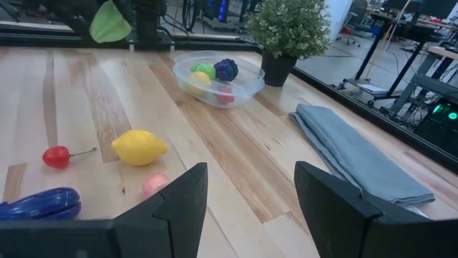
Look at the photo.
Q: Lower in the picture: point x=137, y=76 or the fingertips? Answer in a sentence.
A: The fingertips are lower in the picture.
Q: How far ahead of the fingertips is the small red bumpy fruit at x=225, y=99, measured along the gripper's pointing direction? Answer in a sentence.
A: The approach depth from the fingertips to the small red bumpy fruit at x=225, y=99 is about 32 cm.
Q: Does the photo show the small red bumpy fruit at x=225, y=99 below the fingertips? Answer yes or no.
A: No.
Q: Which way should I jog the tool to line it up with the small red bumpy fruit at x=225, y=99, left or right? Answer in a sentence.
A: To center on the small red bumpy fruit at x=225, y=99, the arm must translate left.
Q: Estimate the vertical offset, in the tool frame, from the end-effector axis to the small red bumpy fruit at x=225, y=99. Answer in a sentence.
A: The up/down offset of the small red bumpy fruit at x=225, y=99 from the tool axis, in the gripper's own frame, is 4 cm down.
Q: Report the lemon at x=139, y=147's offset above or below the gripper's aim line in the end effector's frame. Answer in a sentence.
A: The gripper's vertical error to the lemon at x=139, y=147, expressed in its own frame, is 5 cm down.
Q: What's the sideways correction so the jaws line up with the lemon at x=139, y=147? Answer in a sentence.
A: The side offset from the fingertips to the lemon at x=139, y=147 works out to 11 cm left.
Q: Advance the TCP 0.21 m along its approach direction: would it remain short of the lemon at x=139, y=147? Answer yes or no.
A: No.
